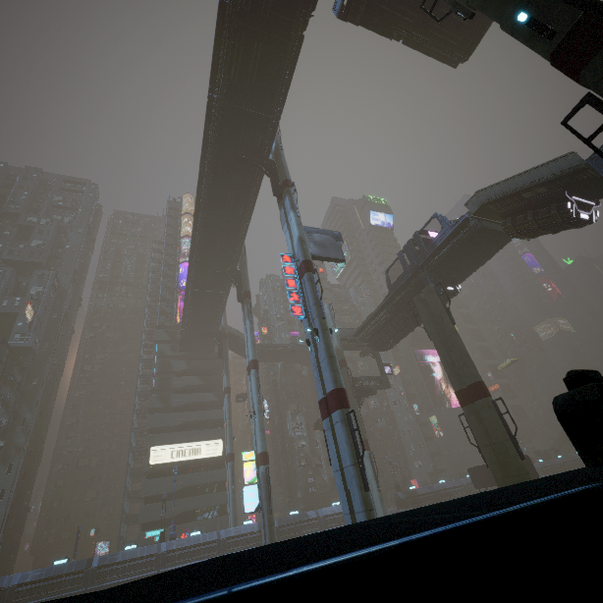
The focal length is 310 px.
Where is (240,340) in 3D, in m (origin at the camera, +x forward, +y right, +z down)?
(53.84, -10.54, 6.66)

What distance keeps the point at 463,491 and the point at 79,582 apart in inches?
1914

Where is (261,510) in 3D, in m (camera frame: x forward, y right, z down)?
(26.43, -3.37, 17.66)

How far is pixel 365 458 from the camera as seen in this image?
3123 centimetres

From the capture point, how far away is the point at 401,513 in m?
2.01

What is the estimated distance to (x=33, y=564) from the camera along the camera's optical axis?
5356cm

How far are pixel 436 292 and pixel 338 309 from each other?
173 feet

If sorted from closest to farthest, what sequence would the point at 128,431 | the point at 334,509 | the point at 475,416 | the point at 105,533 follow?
the point at 475,416 → the point at 334,509 → the point at 105,533 → the point at 128,431

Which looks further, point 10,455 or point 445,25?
point 10,455

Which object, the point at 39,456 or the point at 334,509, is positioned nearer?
the point at 334,509

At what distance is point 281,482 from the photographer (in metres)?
53.2

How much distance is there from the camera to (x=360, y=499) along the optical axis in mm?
13707

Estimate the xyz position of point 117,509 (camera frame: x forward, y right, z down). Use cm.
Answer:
(6142, -3623, 4086)

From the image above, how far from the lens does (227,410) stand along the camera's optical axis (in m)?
44.1

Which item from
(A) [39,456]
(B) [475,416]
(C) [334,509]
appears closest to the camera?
(B) [475,416]

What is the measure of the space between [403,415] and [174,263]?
5768 cm

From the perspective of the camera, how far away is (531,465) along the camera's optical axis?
29.1 m

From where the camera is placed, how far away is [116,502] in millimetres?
61957

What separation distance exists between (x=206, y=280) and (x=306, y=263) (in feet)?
77.6

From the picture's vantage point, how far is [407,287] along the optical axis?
96.4 feet

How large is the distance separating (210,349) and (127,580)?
1245 inches

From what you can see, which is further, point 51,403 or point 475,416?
point 51,403

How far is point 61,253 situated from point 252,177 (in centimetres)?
5289
